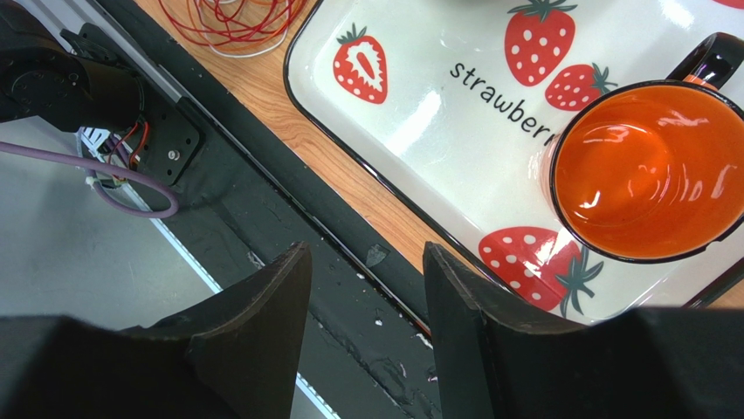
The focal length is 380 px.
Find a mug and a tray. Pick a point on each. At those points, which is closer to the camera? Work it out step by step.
Mug: pixel (644, 156), depth ≈ 24.7 cm
Tray: pixel (422, 78), depth ≈ 30.0 cm
Comparison: 24.7 < 30.0
Answer: mug
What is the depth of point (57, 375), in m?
0.03
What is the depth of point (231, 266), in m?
0.37
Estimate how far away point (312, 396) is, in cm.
35.3
